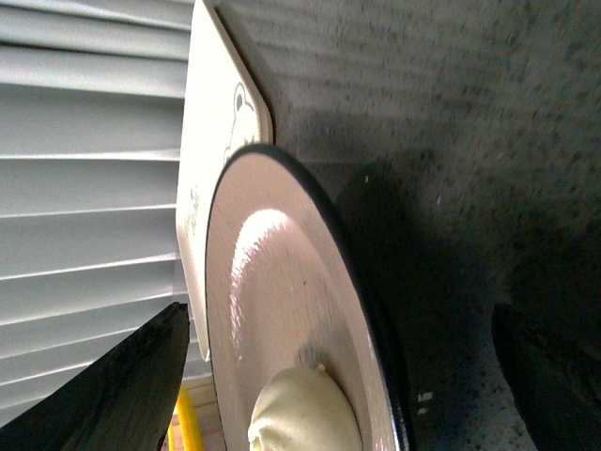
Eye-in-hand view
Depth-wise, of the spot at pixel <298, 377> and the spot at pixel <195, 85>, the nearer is the spot at pixel <298, 377>.
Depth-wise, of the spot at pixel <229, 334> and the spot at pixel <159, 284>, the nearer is the spot at pixel <229, 334>.
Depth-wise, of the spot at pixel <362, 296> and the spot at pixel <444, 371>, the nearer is the spot at pixel <362, 296>.
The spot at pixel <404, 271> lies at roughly 15.7 cm from the camera.
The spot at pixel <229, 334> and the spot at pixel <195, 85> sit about 33.5 cm from each other.
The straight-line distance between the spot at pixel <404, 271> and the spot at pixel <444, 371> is 4.1 cm.
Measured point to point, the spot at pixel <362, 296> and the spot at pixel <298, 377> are 7.8 cm apart.
